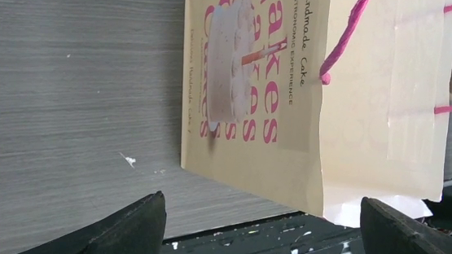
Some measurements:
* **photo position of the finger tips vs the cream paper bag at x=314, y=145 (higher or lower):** lower
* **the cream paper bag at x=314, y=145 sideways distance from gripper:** right: 2.9 cm
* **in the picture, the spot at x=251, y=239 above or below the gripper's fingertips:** below
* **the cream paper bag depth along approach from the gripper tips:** 5.2 cm
